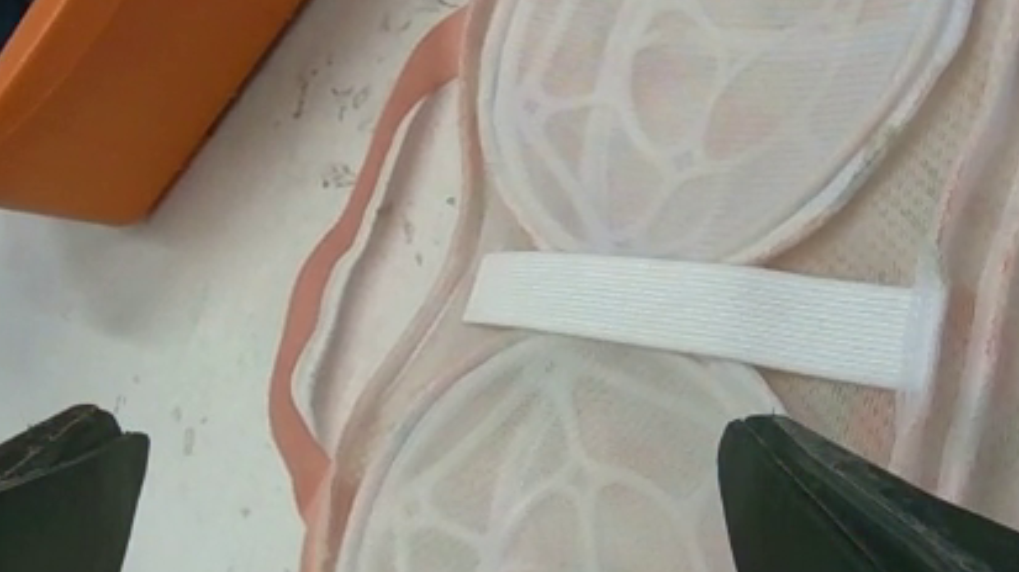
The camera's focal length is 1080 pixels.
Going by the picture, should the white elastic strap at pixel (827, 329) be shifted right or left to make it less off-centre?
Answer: left
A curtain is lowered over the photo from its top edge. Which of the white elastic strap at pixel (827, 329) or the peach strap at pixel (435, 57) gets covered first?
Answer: the peach strap
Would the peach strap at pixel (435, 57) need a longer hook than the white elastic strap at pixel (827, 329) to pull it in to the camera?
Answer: yes
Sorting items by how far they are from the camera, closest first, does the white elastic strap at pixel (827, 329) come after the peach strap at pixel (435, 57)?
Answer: no
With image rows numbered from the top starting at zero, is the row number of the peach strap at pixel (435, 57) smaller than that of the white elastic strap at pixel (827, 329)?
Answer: yes
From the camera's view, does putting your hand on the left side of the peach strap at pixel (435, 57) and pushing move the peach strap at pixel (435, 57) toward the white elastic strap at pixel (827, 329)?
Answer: yes
